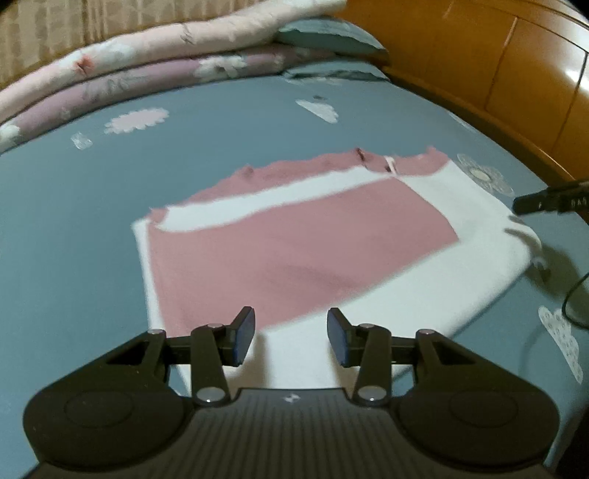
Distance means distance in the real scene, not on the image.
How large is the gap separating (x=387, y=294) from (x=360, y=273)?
1.21 inches

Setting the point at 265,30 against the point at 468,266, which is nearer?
the point at 468,266

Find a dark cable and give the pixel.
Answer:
[563, 307]

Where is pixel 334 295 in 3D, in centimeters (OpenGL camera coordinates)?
(3.6, -3.9, -22.5)

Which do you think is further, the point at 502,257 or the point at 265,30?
the point at 265,30

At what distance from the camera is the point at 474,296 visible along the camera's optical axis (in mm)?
229

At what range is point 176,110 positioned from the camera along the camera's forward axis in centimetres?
51.1

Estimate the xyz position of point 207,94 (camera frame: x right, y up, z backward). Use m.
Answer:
(-0.214, 0.390, -0.599)

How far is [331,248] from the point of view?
25.3 cm

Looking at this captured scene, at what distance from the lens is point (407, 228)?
276 mm

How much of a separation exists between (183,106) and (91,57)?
0.393 meters

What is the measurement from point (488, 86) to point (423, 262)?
763 mm

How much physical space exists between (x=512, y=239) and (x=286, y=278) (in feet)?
1.018

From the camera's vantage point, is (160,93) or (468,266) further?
(160,93)

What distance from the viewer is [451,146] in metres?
0.513

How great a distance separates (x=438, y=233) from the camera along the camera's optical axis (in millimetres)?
273

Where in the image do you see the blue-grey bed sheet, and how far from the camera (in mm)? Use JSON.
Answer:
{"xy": [73, 228], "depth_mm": 258}

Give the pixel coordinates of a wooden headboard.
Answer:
(497, 73)

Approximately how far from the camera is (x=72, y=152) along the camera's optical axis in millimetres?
388

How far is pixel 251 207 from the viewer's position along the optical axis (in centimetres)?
28.2

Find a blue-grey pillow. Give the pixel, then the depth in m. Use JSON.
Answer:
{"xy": [323, 34], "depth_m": 0.694}
